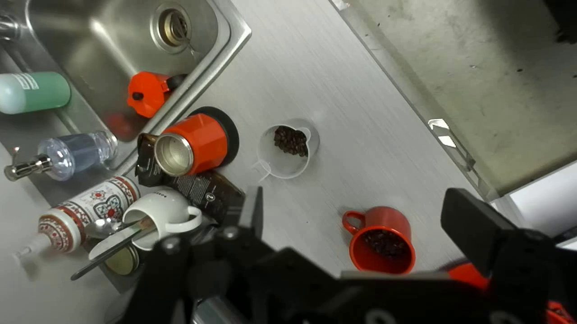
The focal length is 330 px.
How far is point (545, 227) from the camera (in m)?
1.103
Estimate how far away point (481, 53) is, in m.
1.268
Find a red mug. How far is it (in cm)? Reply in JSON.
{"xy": [383, 218], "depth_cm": 51.0}
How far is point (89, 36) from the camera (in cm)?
80.3
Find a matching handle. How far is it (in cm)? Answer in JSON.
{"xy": [353, 214], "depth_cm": 57.1}
